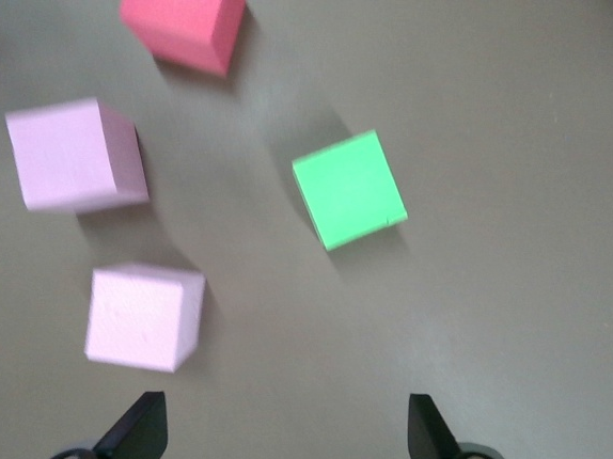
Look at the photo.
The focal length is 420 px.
Query: If the gripper and the pink cube located at 189,32 were listed in the camera's left-to-right order, would the pink cube located at 189,32 come first?
Result: yes
Query: Quick one: tapping the green block located at 348,189 to move it farther from the pink cube located at 189,32. left or right side, as seen in the image?
Result: left
Query: Someone faces the lens and wants the green block located at 348,189. Starting from the pink block located at 76,149, which way should they reach, their right or left?
Result: left
Query: Which edge of the pink block located at 76,149, right or left as the camera sees it, should a person grab to hold it at the end farthest from the gripper?
Result: left
Query: Scanning the photo from top to bottom, do you reach the pink cube located at 189,32 before the green block located at 348,189?
Result: yes
